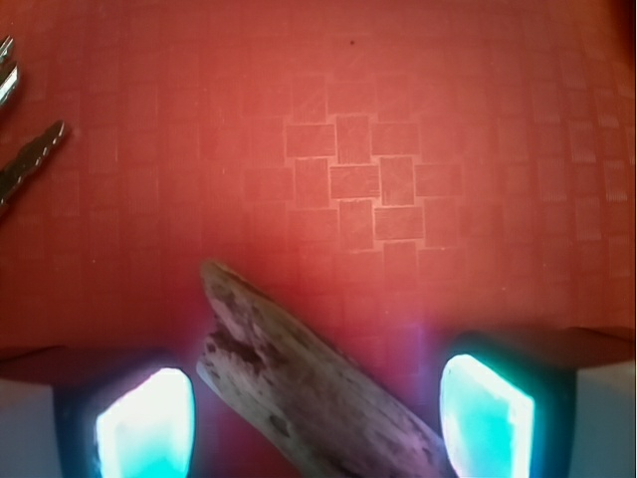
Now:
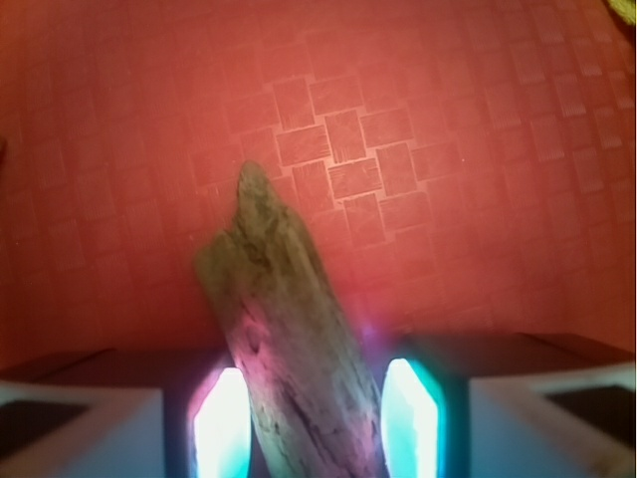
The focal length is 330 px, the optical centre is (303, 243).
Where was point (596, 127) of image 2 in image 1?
out of view
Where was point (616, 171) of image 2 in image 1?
out of view
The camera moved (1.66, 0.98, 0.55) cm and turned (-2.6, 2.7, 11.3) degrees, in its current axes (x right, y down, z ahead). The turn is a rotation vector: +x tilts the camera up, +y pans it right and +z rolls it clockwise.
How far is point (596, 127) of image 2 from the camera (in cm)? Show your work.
Same point in image 1: out of view, so can't triangulate
Depth by eye ≈ 6.3 cm
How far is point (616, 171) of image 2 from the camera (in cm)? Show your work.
Same point in image 1: out of view, so can't triangulate
Depth by eye ≈ 6.3 cm
